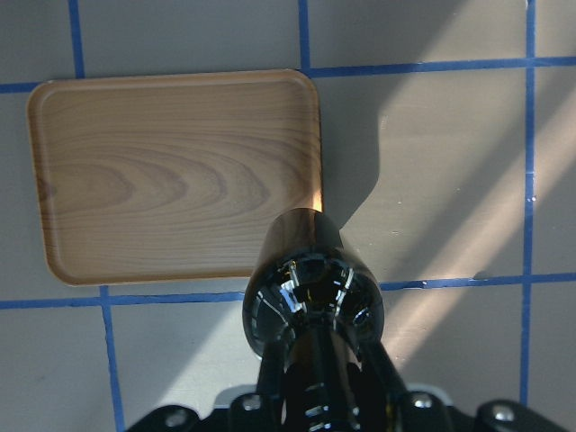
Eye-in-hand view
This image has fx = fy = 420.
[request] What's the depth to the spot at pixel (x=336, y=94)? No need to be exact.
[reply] 45 centimeters
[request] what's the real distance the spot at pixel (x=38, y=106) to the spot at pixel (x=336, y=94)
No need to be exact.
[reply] 32 centimeters
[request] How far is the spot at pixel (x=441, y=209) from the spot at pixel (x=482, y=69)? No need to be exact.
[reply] 16 centimeters
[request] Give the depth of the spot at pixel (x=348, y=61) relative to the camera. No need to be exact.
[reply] 45 centimeters
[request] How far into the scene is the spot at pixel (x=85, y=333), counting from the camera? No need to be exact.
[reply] 48 centimeters
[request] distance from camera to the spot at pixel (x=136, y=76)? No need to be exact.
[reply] 45 centimeters
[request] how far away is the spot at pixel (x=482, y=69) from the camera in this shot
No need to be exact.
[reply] 45 centimeters
